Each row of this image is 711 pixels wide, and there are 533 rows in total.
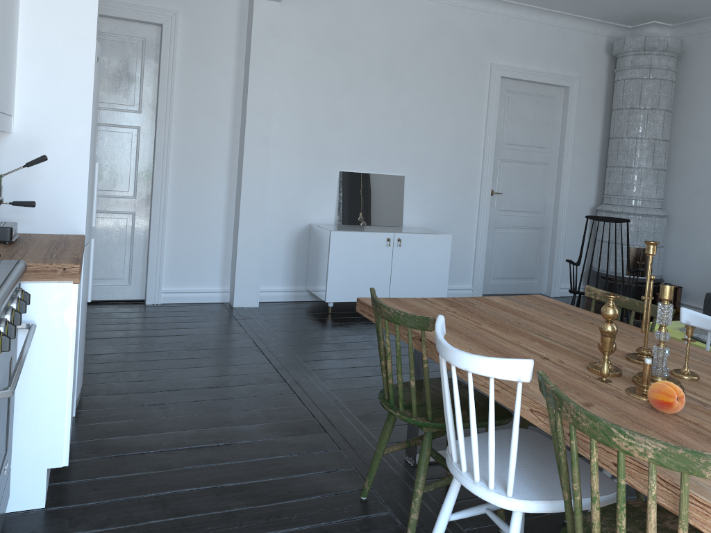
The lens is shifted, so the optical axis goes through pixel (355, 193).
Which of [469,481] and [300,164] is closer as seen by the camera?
[469,481]

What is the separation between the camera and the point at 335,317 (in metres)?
5.22

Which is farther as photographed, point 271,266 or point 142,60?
point 271,266

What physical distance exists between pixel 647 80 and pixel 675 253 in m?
1.90

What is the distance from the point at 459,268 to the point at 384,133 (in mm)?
1649

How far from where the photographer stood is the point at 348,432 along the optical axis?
297cm

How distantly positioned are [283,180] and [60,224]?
9.33ft

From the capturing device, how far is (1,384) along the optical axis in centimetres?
180

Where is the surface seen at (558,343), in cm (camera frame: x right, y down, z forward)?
(74, 54, 221)

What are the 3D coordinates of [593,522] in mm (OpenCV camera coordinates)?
(512, 709, 1315)

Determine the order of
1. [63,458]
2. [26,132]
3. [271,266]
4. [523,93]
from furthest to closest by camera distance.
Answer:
[523,93] → [271,266] → [26,132] → [63,458]

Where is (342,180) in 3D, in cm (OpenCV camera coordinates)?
(-12, -12, 579)

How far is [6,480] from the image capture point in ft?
6.61

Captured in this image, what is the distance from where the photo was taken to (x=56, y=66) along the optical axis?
2.79m

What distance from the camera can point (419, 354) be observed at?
2685 mm

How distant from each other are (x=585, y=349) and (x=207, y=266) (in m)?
3.84

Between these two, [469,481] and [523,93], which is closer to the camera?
[469,481]

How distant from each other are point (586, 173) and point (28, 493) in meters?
6.25

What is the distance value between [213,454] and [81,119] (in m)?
1.63

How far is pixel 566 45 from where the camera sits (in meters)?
6.72

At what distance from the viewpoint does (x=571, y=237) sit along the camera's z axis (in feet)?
22.8

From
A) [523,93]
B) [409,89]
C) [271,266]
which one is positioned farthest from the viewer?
[523,93]

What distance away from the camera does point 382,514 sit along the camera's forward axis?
2305 mm
